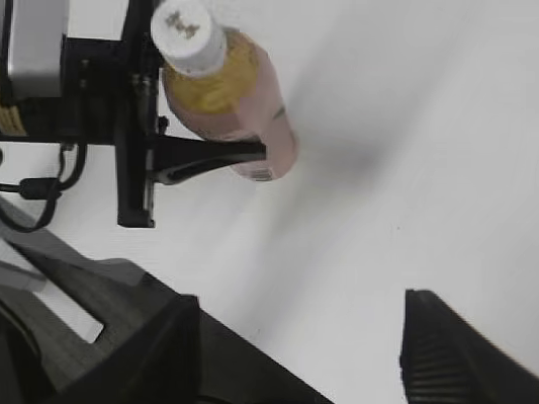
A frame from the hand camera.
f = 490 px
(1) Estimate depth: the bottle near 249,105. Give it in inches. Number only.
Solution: 11.6
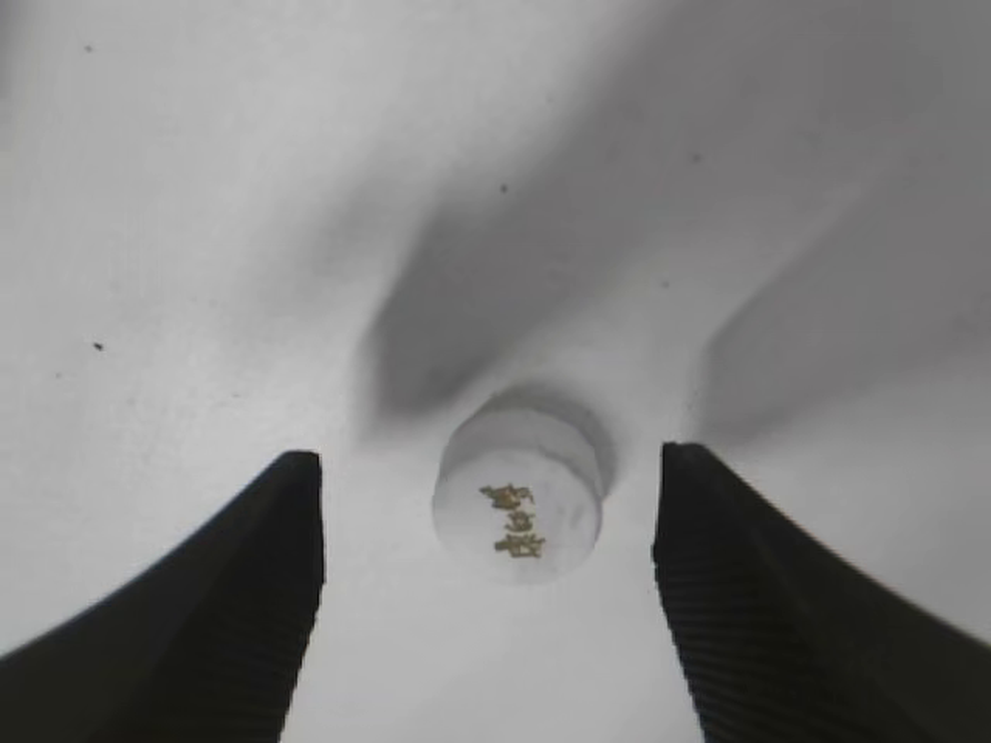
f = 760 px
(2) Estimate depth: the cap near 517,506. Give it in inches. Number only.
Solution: 4.8
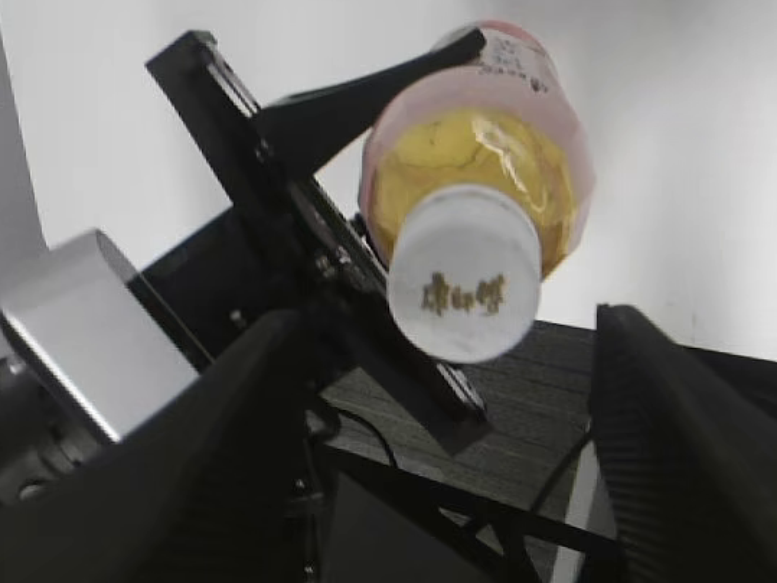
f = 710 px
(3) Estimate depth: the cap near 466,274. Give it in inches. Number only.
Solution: 5.0
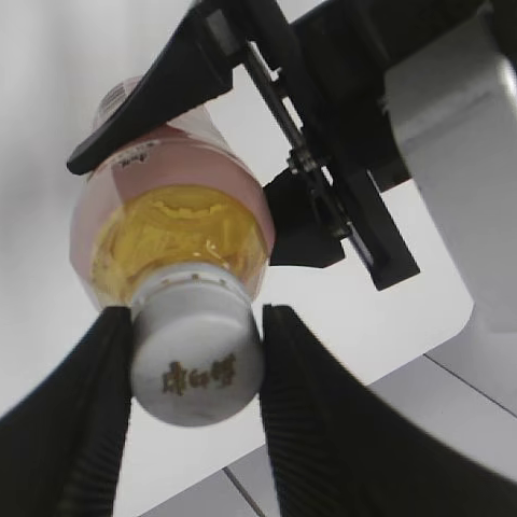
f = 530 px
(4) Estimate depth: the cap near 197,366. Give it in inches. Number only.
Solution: 4.0
